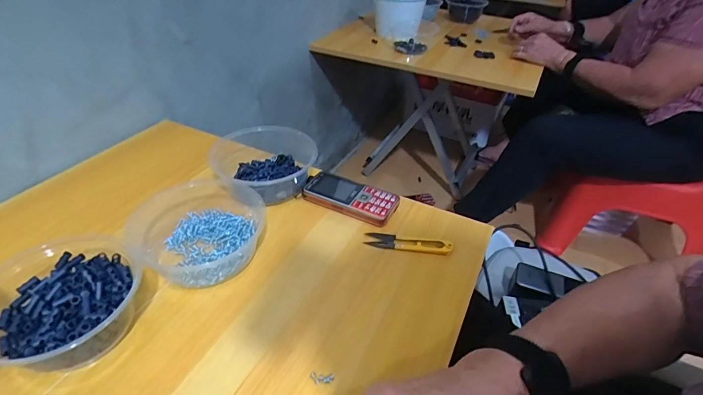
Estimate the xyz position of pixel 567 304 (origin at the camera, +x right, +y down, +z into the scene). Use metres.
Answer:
(0.177, 0.088, 0.322)

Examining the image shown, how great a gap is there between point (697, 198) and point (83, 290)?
1243mm

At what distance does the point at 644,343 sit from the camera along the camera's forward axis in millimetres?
294

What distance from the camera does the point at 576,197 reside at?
105.3 centimetres

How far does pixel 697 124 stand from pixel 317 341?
3.083 ft

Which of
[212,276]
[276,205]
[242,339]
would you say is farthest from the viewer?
[276,205]

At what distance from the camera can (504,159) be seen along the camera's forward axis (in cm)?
99.0

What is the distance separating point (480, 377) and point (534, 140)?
31.22 inches

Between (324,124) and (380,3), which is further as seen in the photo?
(324,124)

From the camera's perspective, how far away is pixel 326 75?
128.5 cm

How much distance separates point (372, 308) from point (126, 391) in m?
0.23

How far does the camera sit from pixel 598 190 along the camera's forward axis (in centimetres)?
102.1

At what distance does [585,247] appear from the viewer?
1220 mm

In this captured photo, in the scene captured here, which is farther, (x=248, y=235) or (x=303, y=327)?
(x=248, y=235)

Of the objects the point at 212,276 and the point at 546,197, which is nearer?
the point at 212,276

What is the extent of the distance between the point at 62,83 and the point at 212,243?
317 millimetres

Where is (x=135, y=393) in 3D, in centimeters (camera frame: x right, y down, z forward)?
(-18.5, 16.8, 33.5)

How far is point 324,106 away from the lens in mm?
1353

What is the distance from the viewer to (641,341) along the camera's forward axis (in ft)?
0.96

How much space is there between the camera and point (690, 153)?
876mm

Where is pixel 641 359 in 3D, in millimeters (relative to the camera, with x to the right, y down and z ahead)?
(220, 123, 297)

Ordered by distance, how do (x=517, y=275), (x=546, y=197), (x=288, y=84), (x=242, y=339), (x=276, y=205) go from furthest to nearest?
(x=546, y=197), (x=288, y=84), (x=517, y=275), (x=276, y=205), (x=242, y=339)

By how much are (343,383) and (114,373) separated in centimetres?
20.3
